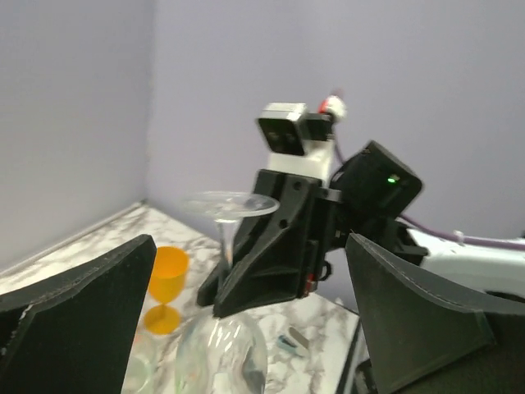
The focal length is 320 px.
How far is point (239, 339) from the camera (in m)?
0.221
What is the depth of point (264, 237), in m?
0.241
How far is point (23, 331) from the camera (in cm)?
6.8
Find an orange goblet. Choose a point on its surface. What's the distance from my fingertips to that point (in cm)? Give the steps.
Where the fingertips would meet: pixel (250, 241), depth: about 14.9 cm
Orange goblet: pixel (172, 260), depth: about 63.2 cm
Forward = object depth - fingertip depth = 63.2 - 14.9 = 48.3 cm
Right of the fingertips: about -17.6 cm
Down from the fingertips: about 9.8 cm
Total distance = sqrt(forward^2 + right^2 + down^2) = sqrt(48.3^2 + (-17.6)^2 + 9.8^2) = 52.3 cm
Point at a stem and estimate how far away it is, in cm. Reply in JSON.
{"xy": [226, 227], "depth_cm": 21.2}
